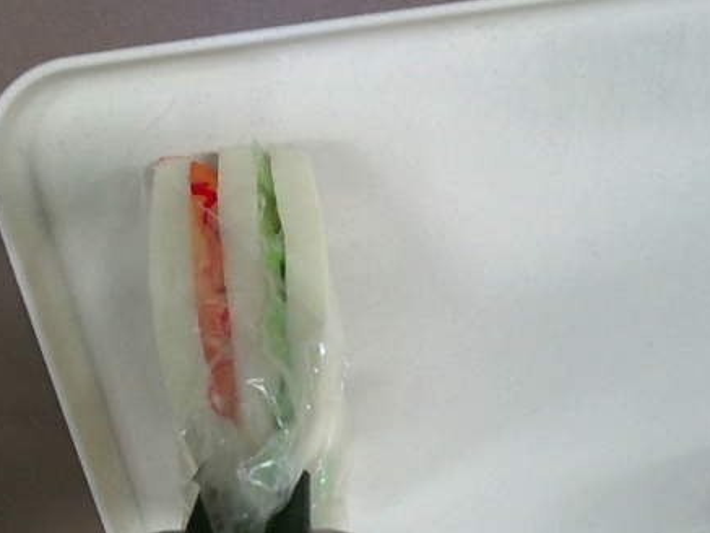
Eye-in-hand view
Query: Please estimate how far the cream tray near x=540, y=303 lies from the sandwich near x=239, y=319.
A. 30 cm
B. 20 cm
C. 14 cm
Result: C.
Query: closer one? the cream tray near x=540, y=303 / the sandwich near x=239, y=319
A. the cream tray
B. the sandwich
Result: B.
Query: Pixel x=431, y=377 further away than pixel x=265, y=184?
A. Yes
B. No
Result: A.
